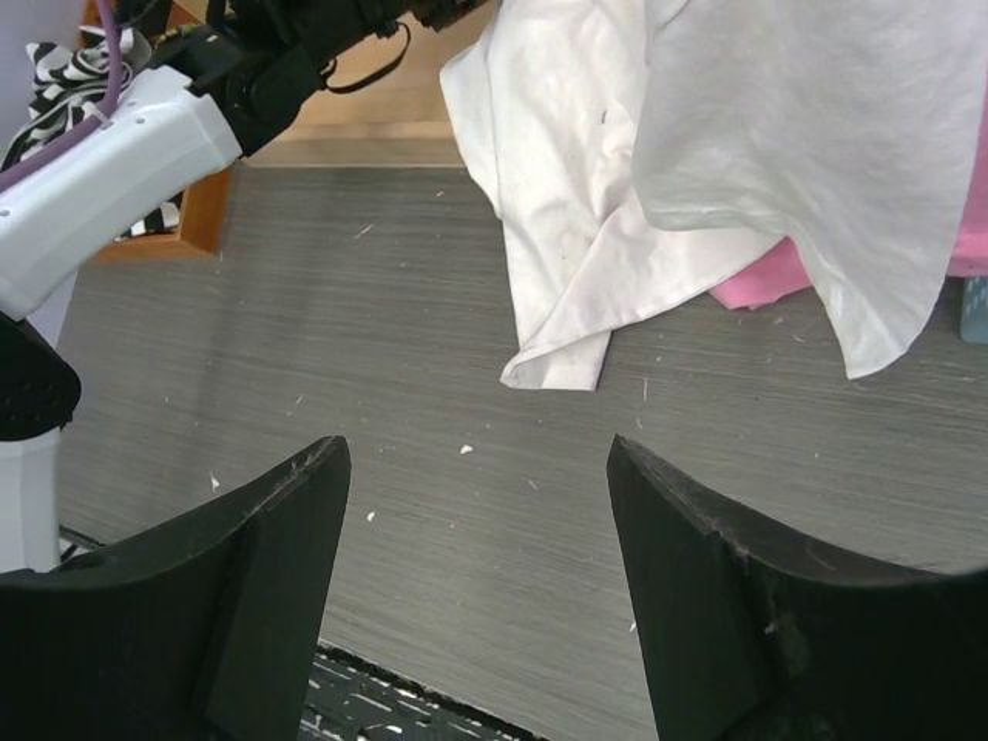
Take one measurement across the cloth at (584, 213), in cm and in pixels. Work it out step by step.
True span: about 23.4 cm
Edges: (481, 35), (645, 317)
Apparent span = sqrt((645 - 481)^2 + (317 - 35)^2) = 326 px
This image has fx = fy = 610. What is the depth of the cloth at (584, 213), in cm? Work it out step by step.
Depth = focal length * true span / apparent span = 610 * 23.4 / 326 = 43.8 cm
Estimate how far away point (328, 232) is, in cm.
60.8
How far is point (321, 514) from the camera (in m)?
0.13
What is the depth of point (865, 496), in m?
0.39
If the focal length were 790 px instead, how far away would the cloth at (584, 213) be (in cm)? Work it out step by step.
Depth = focal length * true span / apparent span = 790 * 23.4 / 326 = 56.7 cm
